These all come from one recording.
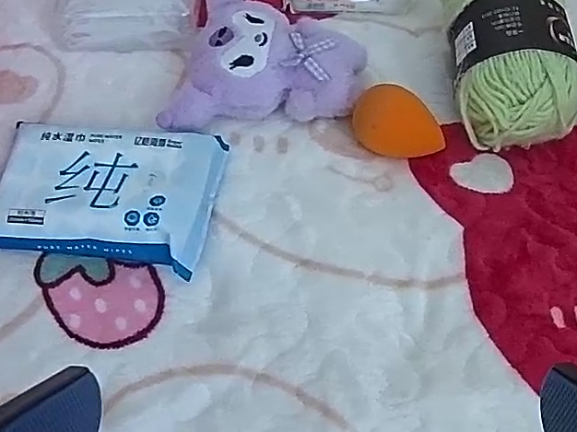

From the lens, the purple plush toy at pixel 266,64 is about 377 millimeters away.
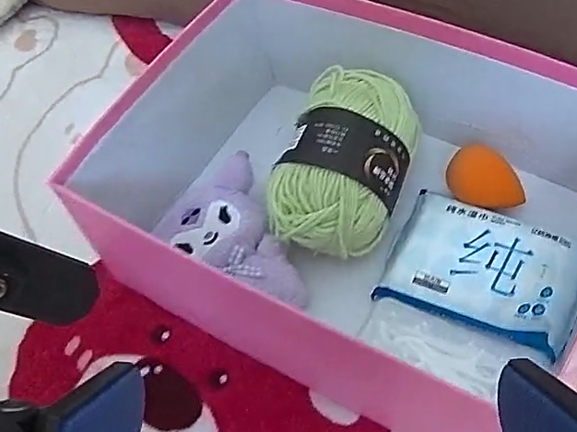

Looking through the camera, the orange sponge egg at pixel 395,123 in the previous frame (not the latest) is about 376 millimeters away.
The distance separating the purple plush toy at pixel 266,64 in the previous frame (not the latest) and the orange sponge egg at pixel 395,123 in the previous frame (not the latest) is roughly 79 millimeters.
